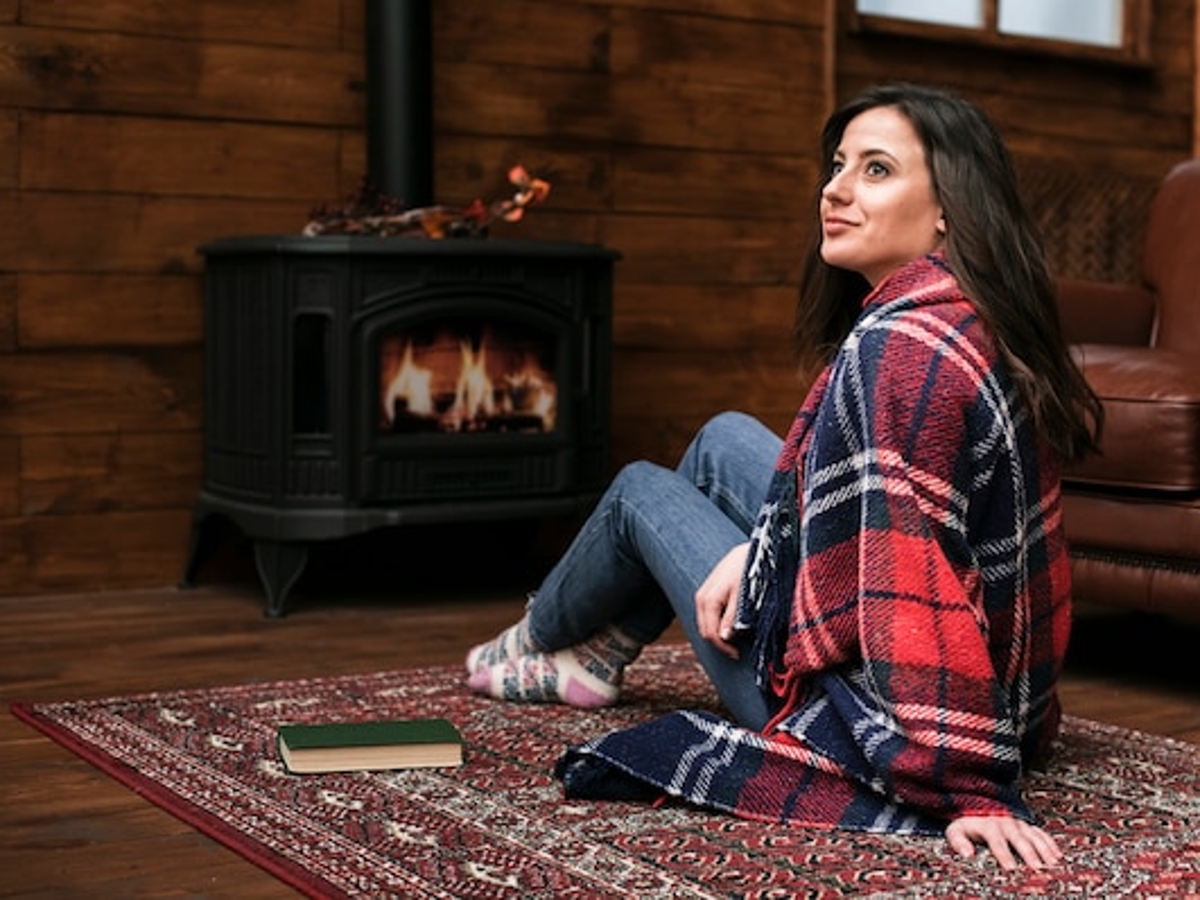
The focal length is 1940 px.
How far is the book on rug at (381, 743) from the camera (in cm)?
224.6
